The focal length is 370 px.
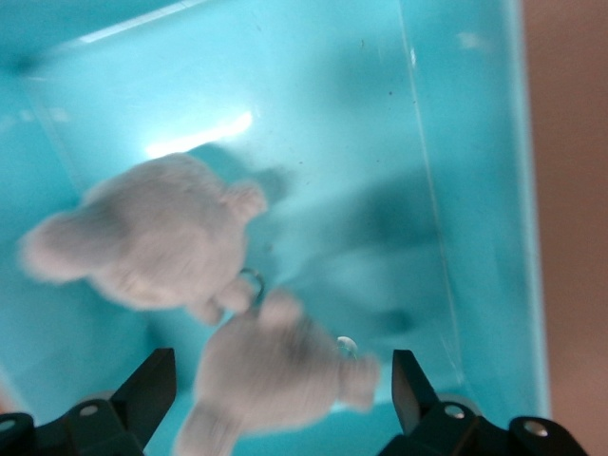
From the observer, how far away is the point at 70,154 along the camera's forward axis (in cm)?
23.0

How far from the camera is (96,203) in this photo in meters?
0.165

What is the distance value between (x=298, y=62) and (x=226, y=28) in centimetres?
4.4

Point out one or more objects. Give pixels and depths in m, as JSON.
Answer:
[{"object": "blue container", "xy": [380, 142], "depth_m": 0.224}]

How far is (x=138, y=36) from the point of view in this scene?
0.207 metres

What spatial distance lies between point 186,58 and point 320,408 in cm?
20.2

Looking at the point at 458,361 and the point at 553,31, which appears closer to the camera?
the point at 553,31

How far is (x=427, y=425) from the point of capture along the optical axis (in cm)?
10.1

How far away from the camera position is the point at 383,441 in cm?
26.4

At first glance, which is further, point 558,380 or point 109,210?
point 558,380

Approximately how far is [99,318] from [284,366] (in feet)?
0.437

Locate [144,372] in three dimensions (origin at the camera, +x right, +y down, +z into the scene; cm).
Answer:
(-5.8, 5.0, 13.0)

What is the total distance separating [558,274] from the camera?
25.1cm

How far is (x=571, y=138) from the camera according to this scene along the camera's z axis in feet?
0.721

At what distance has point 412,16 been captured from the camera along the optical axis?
0.193 m

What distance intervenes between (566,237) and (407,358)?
17.4 cm

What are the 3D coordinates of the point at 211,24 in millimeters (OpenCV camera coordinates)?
(-53, -116, 204)

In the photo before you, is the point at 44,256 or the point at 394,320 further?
the point at 394,320
